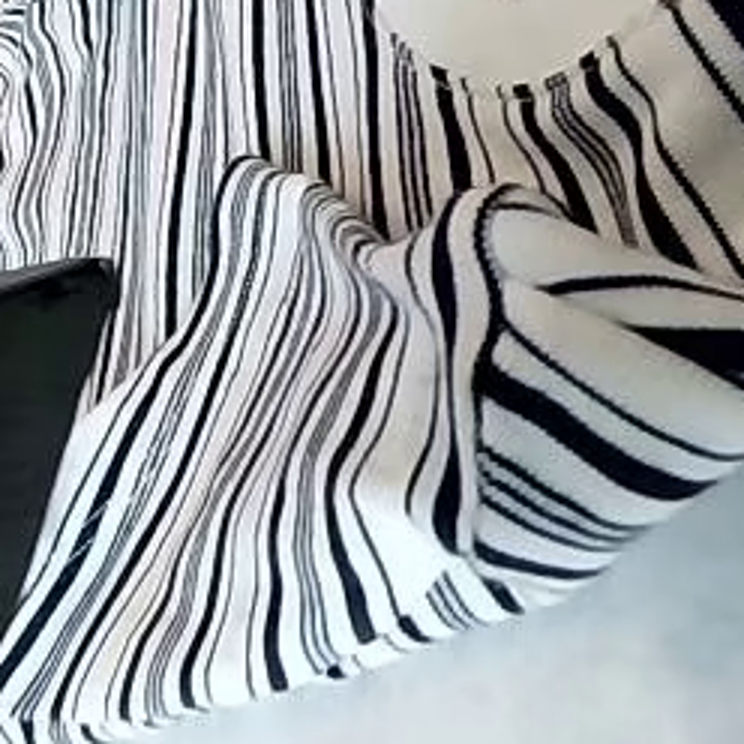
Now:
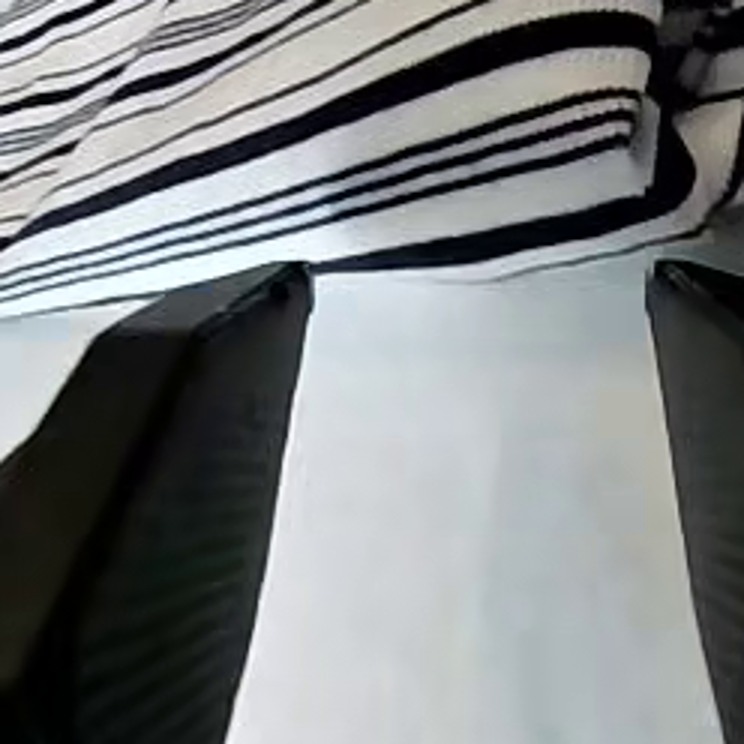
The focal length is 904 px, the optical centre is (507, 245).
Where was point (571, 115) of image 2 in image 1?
moved
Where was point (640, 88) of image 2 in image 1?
moved
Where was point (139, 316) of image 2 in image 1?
moved
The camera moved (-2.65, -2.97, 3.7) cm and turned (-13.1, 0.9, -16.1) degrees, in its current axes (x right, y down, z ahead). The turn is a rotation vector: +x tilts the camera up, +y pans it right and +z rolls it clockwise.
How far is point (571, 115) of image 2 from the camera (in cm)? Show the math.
In image 1: it moved, so can't triangulate
Estimated depth ≈ 10.1 cm
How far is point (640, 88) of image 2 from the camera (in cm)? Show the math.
In image 1: it moved, so can't triangulate
Estimated depth ≈ 9.7 cm
